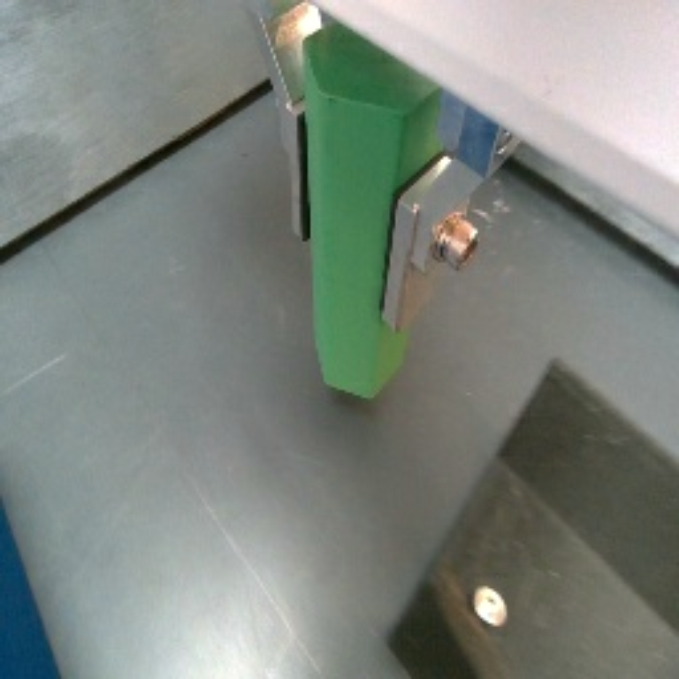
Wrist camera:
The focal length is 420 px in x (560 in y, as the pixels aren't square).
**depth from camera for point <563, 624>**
Its depth is about 15.4 cm.

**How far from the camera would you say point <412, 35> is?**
It's 7.0 cm away.

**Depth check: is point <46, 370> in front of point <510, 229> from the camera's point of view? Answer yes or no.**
Yes

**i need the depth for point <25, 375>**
About 20.3 cm.

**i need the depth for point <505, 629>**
Point <505, 629> sits about 15.3 cm away.

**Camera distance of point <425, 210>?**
I'd estimate 11.2 cm.

